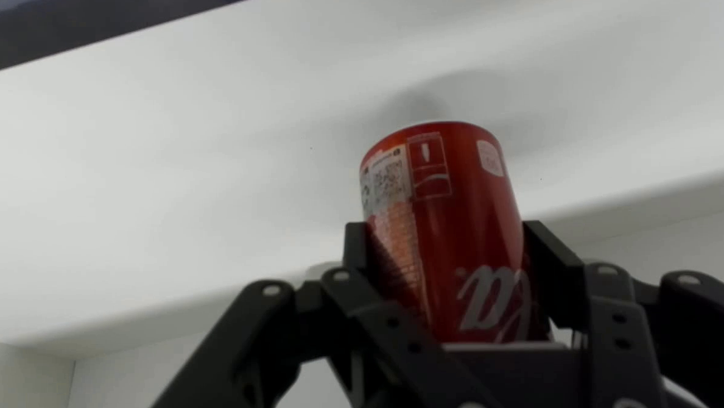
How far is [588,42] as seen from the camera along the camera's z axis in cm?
20.7

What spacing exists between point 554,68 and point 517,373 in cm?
17.6

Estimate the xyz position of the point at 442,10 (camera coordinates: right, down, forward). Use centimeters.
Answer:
(3.3, -7.9, 18.0)

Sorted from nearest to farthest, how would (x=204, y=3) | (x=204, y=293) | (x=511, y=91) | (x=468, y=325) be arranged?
(x=468, y=325) → (x=204, y=3) → (x=511, y=91) → (x=204, y=293)

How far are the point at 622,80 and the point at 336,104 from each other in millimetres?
152

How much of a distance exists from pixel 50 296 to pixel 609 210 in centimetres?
44.6

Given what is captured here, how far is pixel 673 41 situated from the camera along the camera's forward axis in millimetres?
216

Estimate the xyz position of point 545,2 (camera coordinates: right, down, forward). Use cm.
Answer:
(7.7, -8.4, 18.5)

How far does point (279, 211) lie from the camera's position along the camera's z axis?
0.943ft

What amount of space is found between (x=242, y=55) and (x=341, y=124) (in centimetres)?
6.3

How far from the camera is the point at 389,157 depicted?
15.9cm

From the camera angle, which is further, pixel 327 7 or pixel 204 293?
pixel 204 293

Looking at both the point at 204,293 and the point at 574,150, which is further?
the point at 204,293

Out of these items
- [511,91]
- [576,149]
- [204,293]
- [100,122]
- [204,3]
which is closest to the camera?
[204,3]

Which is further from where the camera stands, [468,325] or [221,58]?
[221,58]

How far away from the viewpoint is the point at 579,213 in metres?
0.36

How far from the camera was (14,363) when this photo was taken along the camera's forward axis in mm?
410

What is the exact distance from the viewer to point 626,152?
0.29m

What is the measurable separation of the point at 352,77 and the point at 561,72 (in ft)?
0.35

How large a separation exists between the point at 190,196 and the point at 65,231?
8.3 cm

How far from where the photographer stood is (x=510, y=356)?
9.2 centimetres

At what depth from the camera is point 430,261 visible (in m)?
0.14

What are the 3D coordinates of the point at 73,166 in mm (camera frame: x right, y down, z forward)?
(-144, -19, 222)
